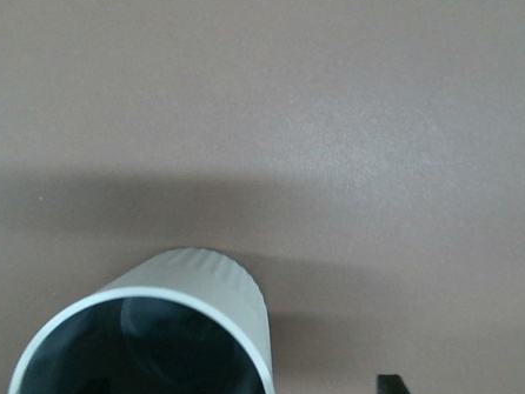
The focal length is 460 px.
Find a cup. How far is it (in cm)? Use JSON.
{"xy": [175, 332], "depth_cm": 22.3}
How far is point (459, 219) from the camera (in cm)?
22.0
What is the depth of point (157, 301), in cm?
22.0
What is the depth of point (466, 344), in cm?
22.7
